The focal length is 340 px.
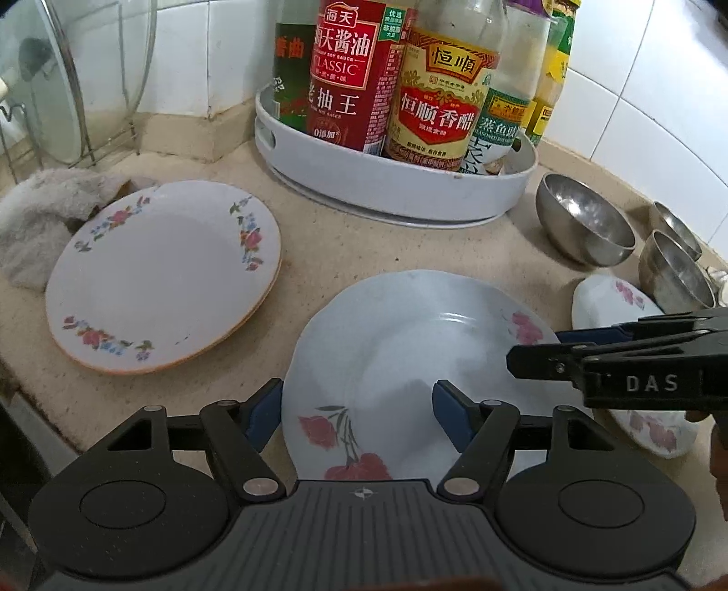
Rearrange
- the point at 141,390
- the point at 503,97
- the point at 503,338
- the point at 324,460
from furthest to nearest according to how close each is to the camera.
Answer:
the point at 503,97
the point at 503,338
the point at 141,390
the point at 324,460

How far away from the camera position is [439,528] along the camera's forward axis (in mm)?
47

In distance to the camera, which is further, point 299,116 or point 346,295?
point 299,116

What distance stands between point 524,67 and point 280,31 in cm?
19.3

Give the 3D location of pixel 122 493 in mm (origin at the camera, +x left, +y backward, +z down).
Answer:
(47, -47, 37)

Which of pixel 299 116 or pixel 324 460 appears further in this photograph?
pixel 299 116

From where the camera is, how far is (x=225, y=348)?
0.175 metres

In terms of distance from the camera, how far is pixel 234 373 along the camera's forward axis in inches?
6.59

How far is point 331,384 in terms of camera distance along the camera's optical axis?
0.493 feet

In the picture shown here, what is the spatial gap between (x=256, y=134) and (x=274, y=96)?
44mm

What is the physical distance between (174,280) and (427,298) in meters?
0.160

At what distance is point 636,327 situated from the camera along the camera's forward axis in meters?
0.151

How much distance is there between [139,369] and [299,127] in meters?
0.225

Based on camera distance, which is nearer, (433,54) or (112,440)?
(112,440)

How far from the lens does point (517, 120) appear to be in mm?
227

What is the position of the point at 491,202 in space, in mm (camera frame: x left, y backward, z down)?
(-106, -259, -87)

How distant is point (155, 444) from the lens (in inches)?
2.69

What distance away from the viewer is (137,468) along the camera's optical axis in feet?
0.183

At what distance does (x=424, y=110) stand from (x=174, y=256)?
196 millimetres

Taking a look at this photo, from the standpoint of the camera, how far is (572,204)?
291 millimetres

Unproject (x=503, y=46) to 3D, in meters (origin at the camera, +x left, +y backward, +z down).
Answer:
(-0.094, -0.162, -0.175)

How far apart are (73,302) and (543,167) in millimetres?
578

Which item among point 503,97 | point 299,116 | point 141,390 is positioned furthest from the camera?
point 299,116
